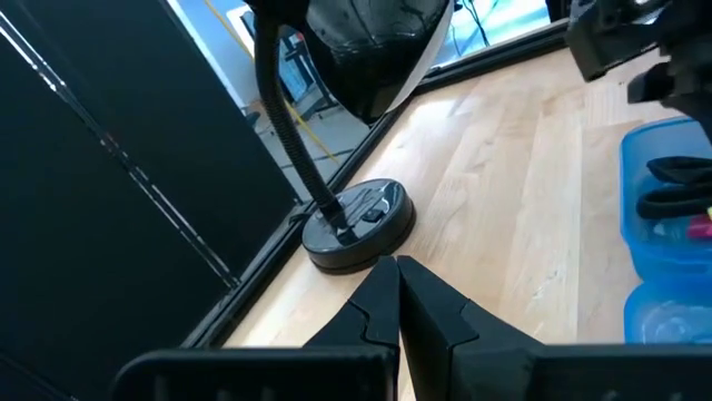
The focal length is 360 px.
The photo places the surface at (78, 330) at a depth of 4.6 ft.
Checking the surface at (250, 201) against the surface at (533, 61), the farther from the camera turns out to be the surface at (250, 201).
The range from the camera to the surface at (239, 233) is 7.0 ft.
